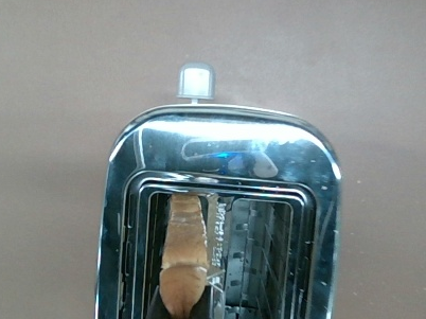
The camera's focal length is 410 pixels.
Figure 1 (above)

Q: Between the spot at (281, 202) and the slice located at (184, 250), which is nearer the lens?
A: The slice located at (184, 250).
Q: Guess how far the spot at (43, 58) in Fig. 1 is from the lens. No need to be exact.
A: 17 in.
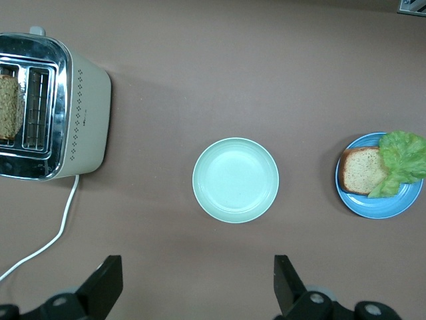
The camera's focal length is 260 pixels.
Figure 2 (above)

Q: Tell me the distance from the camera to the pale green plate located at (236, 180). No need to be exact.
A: 24 in.
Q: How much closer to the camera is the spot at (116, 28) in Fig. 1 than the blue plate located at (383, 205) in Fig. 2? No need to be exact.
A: 7 in.
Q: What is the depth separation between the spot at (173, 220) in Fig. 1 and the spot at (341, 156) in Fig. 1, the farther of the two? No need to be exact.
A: 9 in.
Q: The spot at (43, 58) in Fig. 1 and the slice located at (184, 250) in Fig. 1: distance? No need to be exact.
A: 14 in.
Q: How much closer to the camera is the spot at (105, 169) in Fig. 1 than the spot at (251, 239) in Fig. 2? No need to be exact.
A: 7 in.
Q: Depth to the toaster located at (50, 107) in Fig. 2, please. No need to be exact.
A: 17 in.
